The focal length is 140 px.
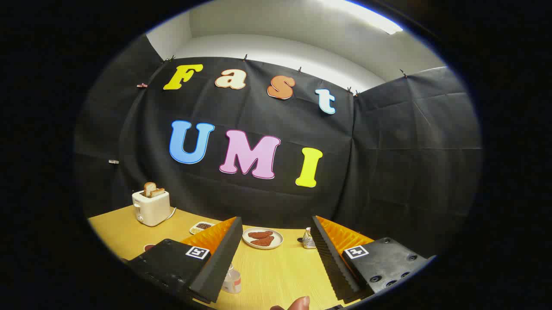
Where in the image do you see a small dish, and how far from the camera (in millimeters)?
(202, 226), 560 millimeters

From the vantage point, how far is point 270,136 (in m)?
0.88

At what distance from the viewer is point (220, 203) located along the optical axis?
2.591 ft

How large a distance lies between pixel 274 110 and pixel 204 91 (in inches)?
21.97

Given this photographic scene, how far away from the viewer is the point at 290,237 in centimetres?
63.8

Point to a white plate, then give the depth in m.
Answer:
(262, 238), 0.579 m

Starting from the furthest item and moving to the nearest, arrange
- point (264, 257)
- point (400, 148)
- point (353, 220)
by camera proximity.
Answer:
point (353, 220)
point (400, 148)
point (264, 257)

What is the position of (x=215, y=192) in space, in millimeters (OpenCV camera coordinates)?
(-396, 225, 790)

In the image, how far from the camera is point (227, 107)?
83.6cm

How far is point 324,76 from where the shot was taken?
3.525ft

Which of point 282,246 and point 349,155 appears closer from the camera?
point 282,246

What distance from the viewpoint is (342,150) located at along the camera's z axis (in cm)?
99.1

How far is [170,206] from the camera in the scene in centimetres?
71.2

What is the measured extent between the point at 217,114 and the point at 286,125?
1.537ft

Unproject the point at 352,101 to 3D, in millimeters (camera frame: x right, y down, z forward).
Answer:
(664, -617, 1070)

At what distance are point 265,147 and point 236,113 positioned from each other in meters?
0.32

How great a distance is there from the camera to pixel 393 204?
60.6 centimetres

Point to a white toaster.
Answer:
[151,208]

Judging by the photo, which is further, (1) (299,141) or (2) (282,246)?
(1) (299,141)

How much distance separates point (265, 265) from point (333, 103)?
1257 millimetres

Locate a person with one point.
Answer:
(300,303)
